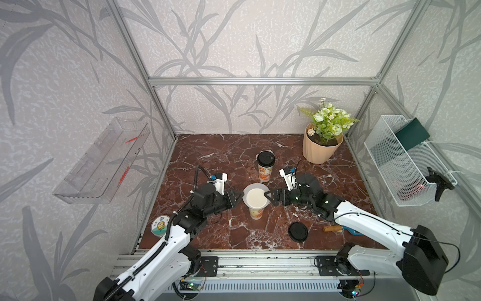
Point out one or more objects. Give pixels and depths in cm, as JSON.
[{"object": "left black cup lid", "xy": [265, 159], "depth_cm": 88.1}, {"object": "near printed paper cup", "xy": [265, 172], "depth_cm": 92.0}, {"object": "pink ribbed flower pot", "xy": [315, 151], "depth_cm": 98.1}, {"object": "dark green card", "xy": [409, 135], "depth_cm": 74.0}, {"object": "dark red item in basket", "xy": [415, 188], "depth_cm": 62.8}, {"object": "green white artificial flowers", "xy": [329, 121], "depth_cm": 85.3}]
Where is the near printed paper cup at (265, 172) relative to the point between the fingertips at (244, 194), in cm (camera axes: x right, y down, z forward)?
9.9, -7.1, 15.1
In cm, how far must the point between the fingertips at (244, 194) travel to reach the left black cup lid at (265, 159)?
20.4
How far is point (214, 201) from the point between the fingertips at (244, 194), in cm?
14.7
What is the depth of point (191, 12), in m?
0.75
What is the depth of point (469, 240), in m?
0.58
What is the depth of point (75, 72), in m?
0.59
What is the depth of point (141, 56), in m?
0.87
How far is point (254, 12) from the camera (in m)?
0.75
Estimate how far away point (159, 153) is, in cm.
111.6
